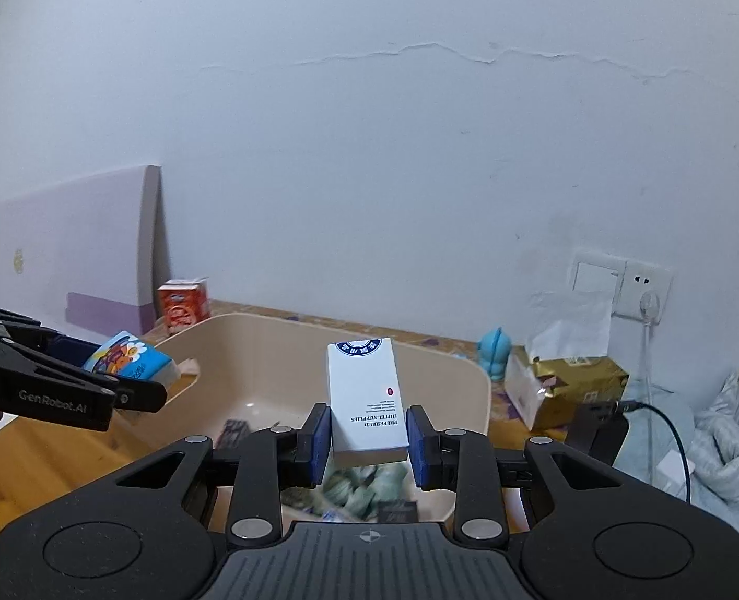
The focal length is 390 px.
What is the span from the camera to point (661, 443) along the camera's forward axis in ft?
1.295

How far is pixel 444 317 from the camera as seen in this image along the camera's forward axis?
611mm

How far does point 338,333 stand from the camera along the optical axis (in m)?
0.368

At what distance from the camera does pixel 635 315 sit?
49.7 cm

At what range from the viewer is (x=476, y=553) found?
4.8 cm

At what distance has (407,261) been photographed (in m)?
0.602

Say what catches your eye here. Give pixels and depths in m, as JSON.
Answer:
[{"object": "thin crack", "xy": [478, 55], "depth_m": 0.460}, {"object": "lilac panel", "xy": [70, 251], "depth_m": 0.775}, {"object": "pale white wall", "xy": [373, 141], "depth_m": 0.555}]

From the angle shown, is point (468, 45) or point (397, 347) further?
point (468, 45)

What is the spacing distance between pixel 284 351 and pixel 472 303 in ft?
1.039

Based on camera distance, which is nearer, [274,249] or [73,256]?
[274,249]

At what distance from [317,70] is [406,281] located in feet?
1.220

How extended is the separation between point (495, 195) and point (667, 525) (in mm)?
532

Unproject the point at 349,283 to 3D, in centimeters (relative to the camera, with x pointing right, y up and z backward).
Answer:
(-3.3, 2.7, -64.7)

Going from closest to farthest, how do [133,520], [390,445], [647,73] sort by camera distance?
[133,520] → [390,445] → [647,73]

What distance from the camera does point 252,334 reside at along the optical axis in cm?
40.4

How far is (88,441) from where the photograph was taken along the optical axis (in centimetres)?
34.5

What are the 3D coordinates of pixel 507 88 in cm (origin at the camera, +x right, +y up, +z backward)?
(19.2, 29.9, -46.5)

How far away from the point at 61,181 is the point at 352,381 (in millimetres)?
1172
